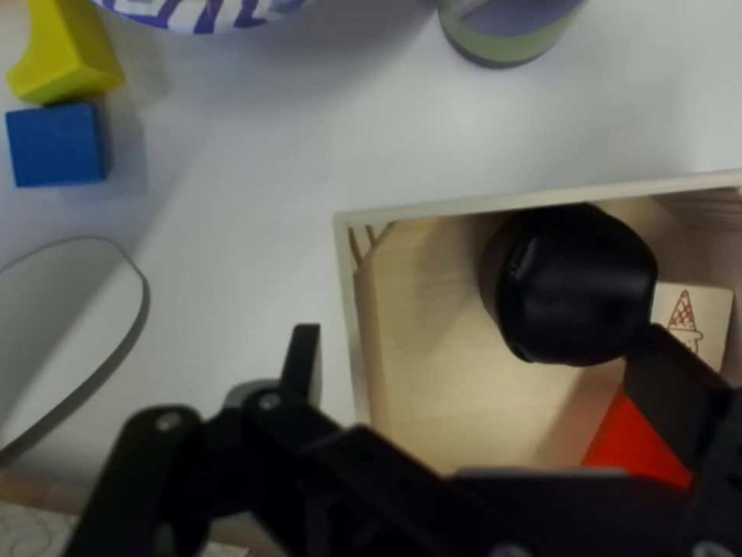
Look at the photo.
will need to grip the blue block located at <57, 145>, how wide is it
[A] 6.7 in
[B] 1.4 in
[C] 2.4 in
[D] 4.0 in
[B] 1.4 in
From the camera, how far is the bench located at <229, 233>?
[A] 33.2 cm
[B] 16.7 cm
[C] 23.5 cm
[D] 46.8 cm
[C] 23.5 cm
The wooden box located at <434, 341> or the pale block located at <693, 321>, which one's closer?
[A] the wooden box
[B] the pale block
[B] the pale block
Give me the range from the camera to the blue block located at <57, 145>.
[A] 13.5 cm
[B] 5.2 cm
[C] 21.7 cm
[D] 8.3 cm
[C] 21.7 cm
